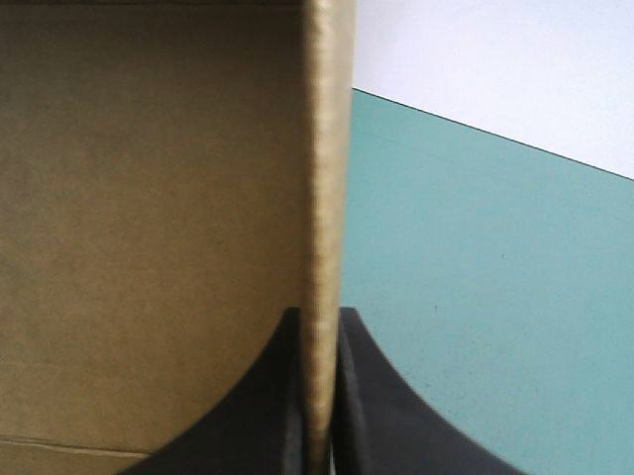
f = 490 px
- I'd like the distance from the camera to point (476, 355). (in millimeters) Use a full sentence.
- Seen from the camera, point (476, 355) lies at a depth of 438 mm.
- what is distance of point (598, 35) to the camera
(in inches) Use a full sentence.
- Measured from the camera, point (598, 35) is 23.5 in away.
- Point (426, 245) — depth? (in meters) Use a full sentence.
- The camera is separated from point (426, 245) by 0.484 m.
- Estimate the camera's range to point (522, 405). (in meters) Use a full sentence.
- The camera sees point (522, 405) at a depth of 0.421 m.
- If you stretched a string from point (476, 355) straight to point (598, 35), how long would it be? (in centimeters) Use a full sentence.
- Between point (476, 355) and point (598, 35), the distance is 42.7 cm.
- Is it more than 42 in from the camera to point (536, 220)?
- no
